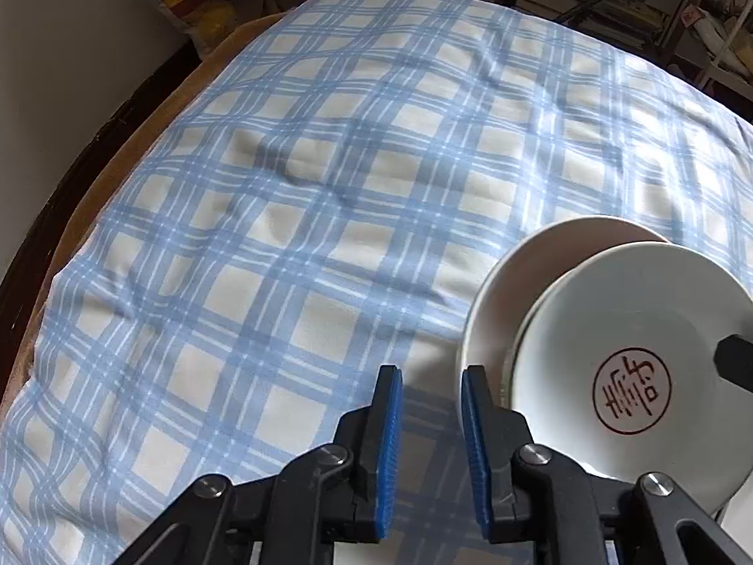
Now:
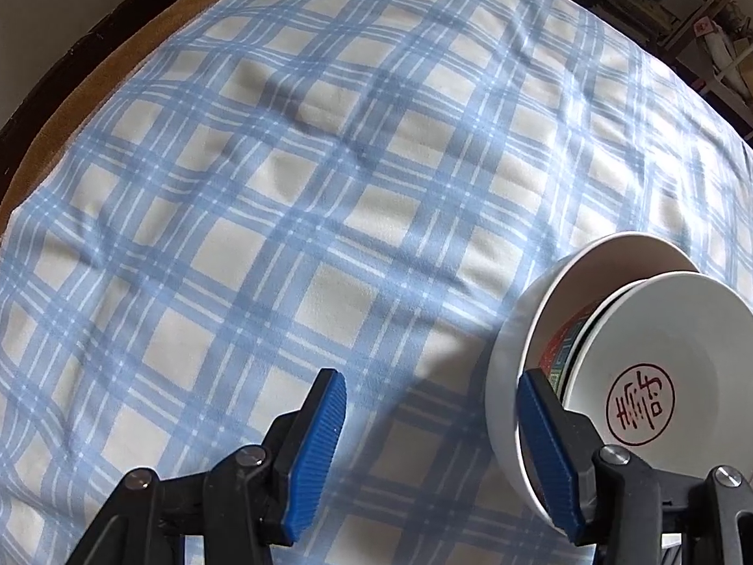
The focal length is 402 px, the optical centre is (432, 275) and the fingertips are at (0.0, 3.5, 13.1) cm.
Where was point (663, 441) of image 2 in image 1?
[662, 428]
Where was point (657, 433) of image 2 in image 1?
[655, 420]
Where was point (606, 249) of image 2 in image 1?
[553, 238]
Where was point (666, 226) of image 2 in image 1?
[653, 213]
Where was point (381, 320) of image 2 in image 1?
[366, 336]
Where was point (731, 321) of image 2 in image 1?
[710, 290]
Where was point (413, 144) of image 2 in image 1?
[386, 178]
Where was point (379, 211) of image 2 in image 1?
[359, 242]
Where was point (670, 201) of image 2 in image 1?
[655, 189]
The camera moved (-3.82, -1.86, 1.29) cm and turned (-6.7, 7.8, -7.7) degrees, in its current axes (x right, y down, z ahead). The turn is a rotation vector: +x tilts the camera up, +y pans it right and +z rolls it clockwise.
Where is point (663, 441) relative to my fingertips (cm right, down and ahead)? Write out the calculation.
In image 1: (662, 428)
Lens distortion: too large to triangulate
Estimated depth ≈ 15.5 cm
Right of the camera ≈ 10.9 cm
Down from the camera ≈ 7.9 cm
Offset = (right, down, depth) - fingertips = (10.9, 7.9, 15.5) - (0.0, 3.5, 13.1) = (10.9, 4.4, 2.4) cm
Between the fingers? no
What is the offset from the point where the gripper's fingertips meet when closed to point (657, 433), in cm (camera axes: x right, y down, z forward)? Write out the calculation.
In image 1: (655, 420)
Lens distortion: too large to triangulate
Estimated depth ≈ 15.7 cm
Right of the camera ≈ 10.6 cm
Down from the camera ≈ 7.5 cm
Offset = (right, down, depth) - fingertips = (10.6, 7.5, 15.7) - (0.0, 3.5, 13.1) = (10.6, 4.0, 2.6) cm
Between the fingers? no
